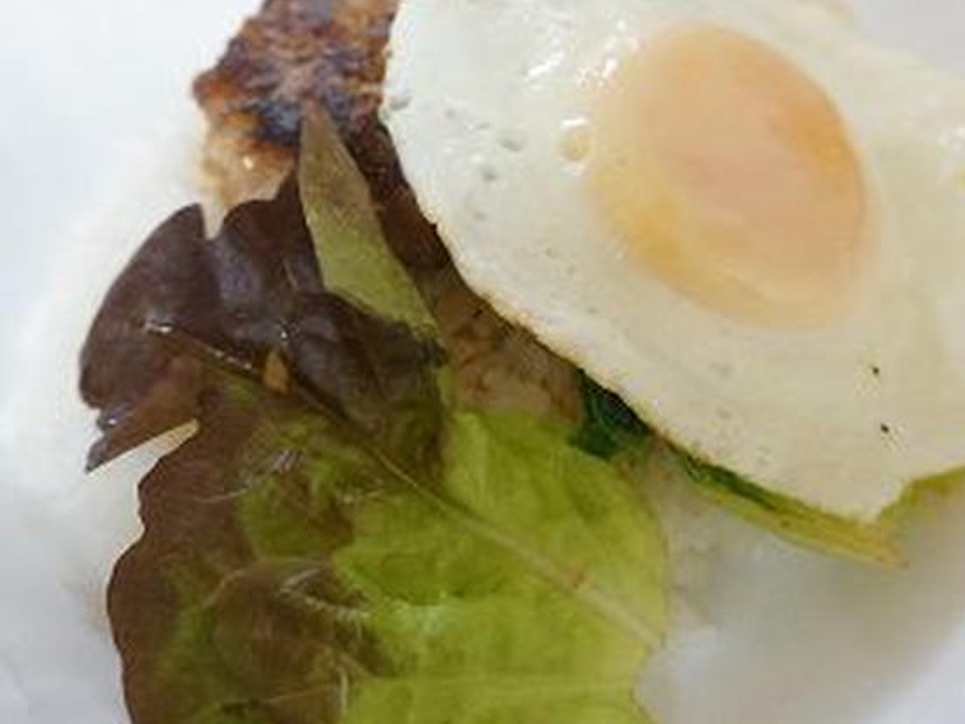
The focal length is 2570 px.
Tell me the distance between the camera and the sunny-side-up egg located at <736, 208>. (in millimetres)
approximately 327 mm
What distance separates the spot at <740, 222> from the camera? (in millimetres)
approximately 325 mm
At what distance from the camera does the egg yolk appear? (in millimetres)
approximately 329 mm
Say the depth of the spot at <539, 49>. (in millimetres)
approximately 349 mm
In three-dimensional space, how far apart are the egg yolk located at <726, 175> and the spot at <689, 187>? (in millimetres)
approximately 6 mm
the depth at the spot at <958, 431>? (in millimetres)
approximately 329 mm
